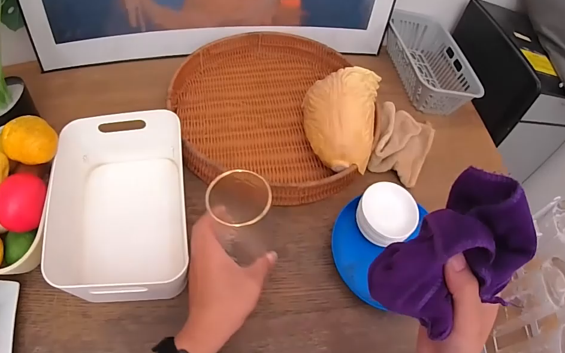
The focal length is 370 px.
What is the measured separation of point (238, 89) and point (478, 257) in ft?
1.64

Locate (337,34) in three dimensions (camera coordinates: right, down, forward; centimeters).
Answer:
(11.6, -28.5, 70.4)

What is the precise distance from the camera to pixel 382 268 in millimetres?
251

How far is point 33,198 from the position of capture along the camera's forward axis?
369mm

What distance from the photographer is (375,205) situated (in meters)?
0.49

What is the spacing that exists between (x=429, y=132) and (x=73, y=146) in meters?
0.57

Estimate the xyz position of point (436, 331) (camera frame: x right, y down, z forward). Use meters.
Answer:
(0.120, 0.114, 0.244)

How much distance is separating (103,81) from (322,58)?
0.41m

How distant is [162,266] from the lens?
437 mm

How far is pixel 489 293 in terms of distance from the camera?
0.771 feet

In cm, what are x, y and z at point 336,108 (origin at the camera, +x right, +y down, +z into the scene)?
(7.8, -9.6, 51.6)

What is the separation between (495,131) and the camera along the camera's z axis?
66.1 cm

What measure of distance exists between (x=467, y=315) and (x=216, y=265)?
9.63 inches

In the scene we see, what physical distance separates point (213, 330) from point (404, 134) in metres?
0.42

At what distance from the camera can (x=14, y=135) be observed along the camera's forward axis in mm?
364

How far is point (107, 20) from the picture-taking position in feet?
1.86

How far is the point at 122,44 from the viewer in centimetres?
63.4
